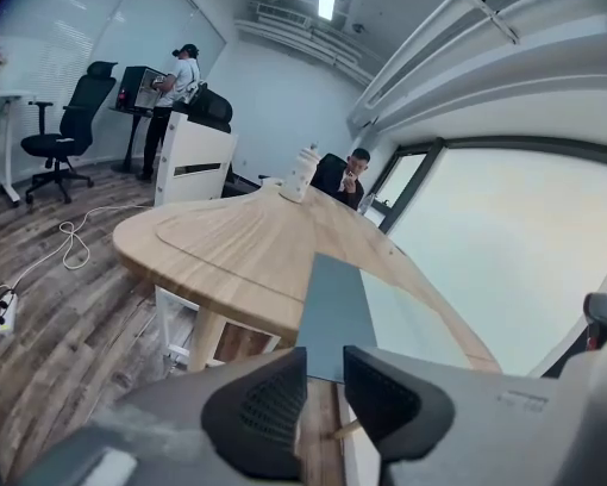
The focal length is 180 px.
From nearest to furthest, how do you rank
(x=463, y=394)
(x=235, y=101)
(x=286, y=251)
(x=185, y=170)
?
(x=463, y=394) → (x=286, y=251) → (x=185, y=170) → (x=235, y=101)

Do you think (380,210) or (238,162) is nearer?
(380,210)

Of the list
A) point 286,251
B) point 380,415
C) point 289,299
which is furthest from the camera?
point 286,251

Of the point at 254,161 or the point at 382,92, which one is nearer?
the point at 382,92

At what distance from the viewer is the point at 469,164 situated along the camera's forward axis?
3.139ft

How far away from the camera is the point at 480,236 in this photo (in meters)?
0.724

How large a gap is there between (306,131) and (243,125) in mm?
1146

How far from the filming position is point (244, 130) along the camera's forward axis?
294.5 cm

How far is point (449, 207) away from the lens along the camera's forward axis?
3.390 ft

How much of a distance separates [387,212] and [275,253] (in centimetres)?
167.7

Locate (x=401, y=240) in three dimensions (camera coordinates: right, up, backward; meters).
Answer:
(0.843, 0.033, -1.414)

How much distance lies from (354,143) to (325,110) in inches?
32.56

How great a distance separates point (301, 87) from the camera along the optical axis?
2.622 meters

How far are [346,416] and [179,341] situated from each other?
84.8 centimetres

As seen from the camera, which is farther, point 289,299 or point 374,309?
point 374,309

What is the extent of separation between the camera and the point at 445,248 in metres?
0.934

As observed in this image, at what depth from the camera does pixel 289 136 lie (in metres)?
2.960

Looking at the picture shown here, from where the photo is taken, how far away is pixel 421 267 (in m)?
1.064

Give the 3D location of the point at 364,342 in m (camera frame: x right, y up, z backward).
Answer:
(0.058, -0.096, -0.152)

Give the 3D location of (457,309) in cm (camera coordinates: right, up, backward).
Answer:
(77.9, -33.0, -68.8)

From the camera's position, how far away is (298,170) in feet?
1.689

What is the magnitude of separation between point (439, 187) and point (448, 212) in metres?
0.309

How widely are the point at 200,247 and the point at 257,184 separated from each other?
134.81 inches
